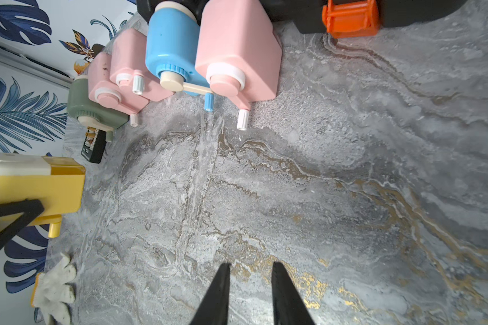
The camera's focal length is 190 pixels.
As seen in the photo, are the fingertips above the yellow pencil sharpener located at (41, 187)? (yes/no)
no

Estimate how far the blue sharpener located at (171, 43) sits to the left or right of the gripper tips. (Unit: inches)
left: 3.5 inches

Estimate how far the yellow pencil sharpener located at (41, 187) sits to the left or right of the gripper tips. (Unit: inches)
left: 10.2 inches

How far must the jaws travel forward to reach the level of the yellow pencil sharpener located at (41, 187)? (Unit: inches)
5.2 inches

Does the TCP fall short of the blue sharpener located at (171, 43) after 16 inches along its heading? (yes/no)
no

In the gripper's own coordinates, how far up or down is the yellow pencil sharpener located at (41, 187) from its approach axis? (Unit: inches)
down: 1.6 inches

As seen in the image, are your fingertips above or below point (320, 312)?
above

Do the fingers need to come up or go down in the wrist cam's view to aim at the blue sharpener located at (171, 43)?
up

